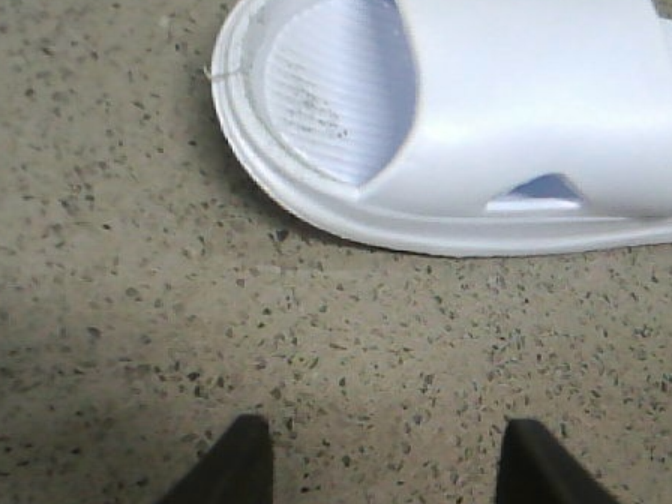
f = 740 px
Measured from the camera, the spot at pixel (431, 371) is 21 cm away.
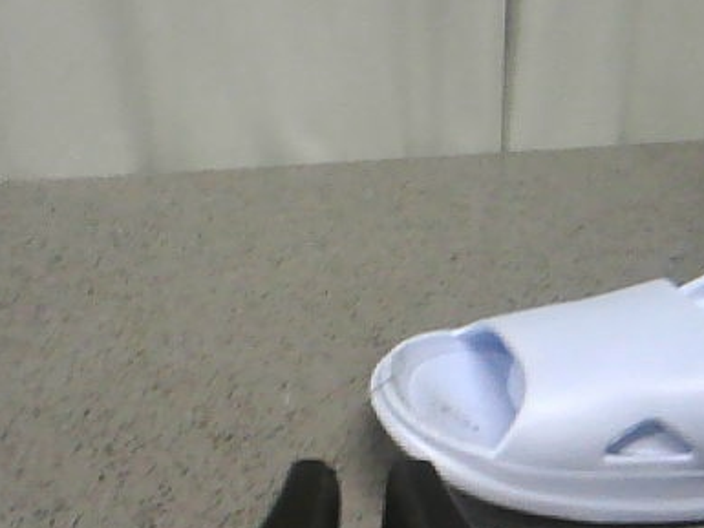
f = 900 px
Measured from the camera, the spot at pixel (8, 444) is 35 cm away.
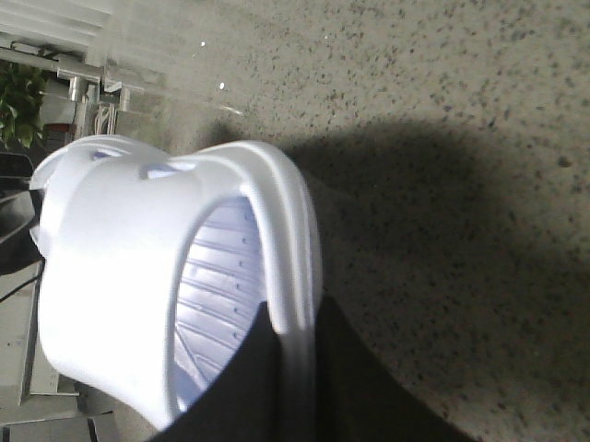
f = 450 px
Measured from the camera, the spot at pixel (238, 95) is 34 cm away.
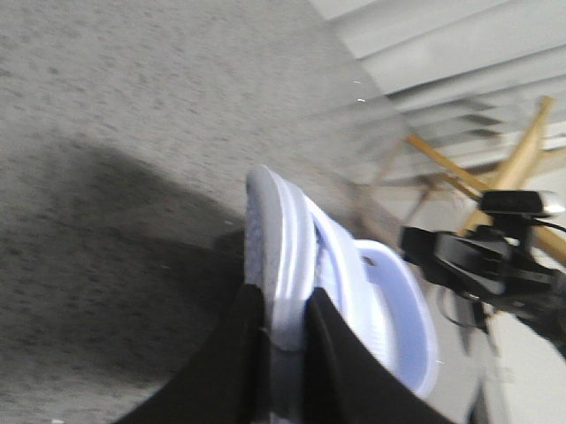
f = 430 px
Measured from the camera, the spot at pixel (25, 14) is 19 cm away.
